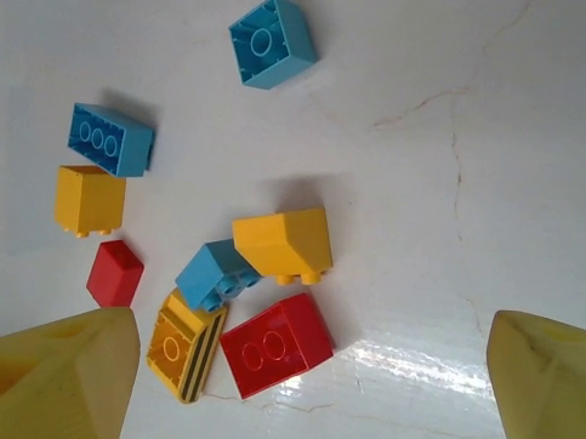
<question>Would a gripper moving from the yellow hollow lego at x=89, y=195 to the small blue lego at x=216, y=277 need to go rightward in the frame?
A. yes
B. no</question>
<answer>A</answer>
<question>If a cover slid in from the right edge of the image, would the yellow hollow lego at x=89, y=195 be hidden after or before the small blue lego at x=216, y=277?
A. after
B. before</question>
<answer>A</answer>
